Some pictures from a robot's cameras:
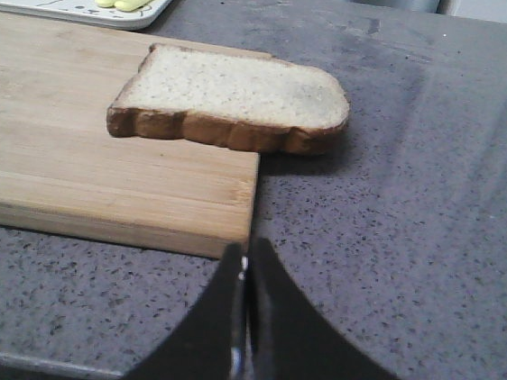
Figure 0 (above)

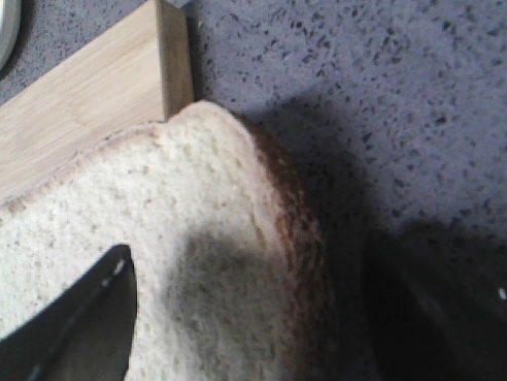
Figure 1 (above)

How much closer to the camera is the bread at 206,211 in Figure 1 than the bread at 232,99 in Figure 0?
5.4 in.
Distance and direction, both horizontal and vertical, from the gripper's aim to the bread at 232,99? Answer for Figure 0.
Left by 0.4 in, up by 0.3 in.
